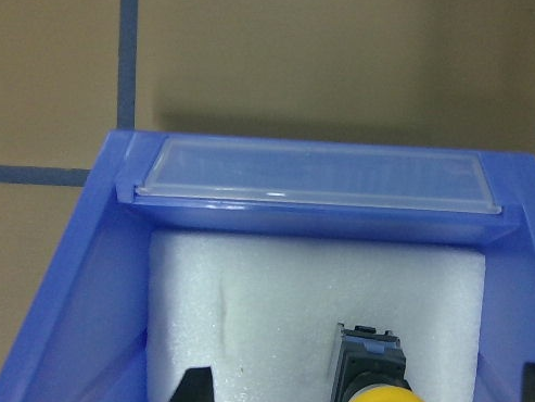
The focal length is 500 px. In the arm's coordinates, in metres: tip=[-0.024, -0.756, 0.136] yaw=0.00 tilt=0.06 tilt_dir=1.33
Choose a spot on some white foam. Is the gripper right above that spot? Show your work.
White foam: at (300, 293)
Where the gripper would land: (347, 298)
Error right in the image ≈ -0.024 m
Error up in the image ≈ 0.003 m
Image right, in the arm's axes = (cos(yaw), sin(yaw)) = (cos(0.00), sin(0.00)) = (1.000, 0.000)
Image up, in the arm's axes = (-sin(yaw), cos(yaw)) = (0.000, 1.000)
Move = error right × image right + error up × image up = -0.024 × (1.000, 0.000) + 0.003 × (0.000, 1.000) = (-0.024, 0.003) m
New position = tip + move = (-0.024, -0.756) + (-0.024, 0.003) = (-0.048, -0.753) m
Length of the move = √((-0.024)² + 0.003²) = 0.024 m
Lined up (within 0.02 m)? 0.024 ≥ 0.02, so no
